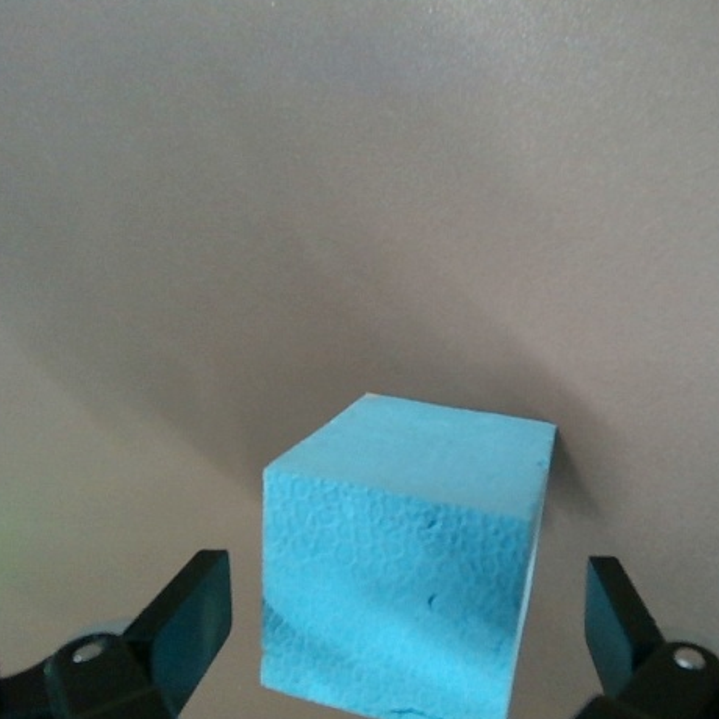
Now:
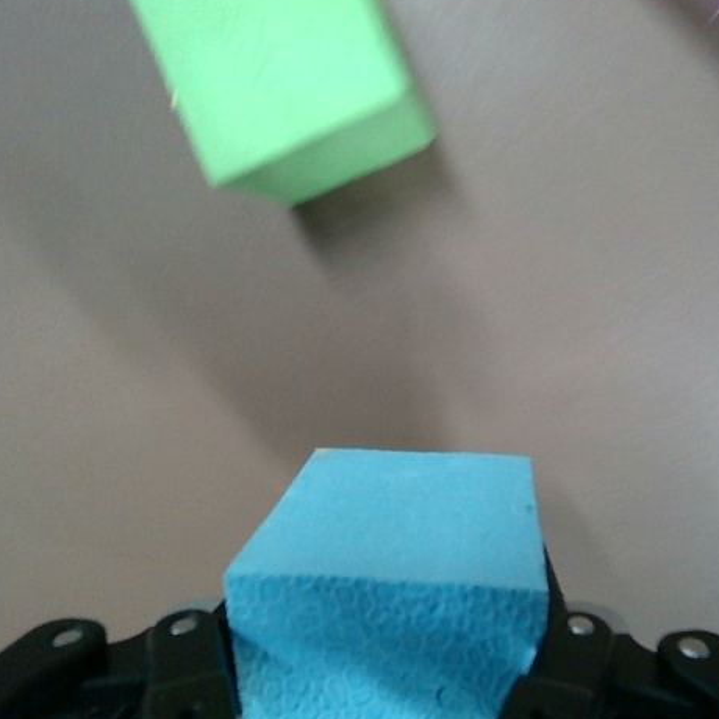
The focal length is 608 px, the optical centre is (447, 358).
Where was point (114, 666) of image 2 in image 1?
on the gripper
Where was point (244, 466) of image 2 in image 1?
[416, 275]
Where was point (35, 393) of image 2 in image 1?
[130, 227]
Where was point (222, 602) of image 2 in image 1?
on the gripper
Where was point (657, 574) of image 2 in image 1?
out of view
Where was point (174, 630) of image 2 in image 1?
on the gripper
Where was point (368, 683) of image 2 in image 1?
moved
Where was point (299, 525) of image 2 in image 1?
moved
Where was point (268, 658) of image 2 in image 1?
moved
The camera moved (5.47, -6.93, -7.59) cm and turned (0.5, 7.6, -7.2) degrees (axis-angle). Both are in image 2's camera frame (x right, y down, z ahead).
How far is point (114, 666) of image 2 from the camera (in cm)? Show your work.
In image 1: it moves with the camera, so can't triangulate
Depth by eye ≈ 10.5 cm
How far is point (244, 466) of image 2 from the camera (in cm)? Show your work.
In image 1: (416, 275)
Lens distortion: small
Without the rotation = (416, 275) rotated by (-0.5, -7.6, 7.2) degrees = (345, 271)
Disparity in y = 271 - 466 = -195 px
Pixels from centre = 271 - 358 = -87 px
Depth = (focal length * move down - pixels from centre * move ahead) / disparity = (608 * (-6.93) - (-87) * (-7.59)) / (-195) = (-4213.44 - 660.33) / (-195) = -4873.77 / (-195) = 25.0 cm
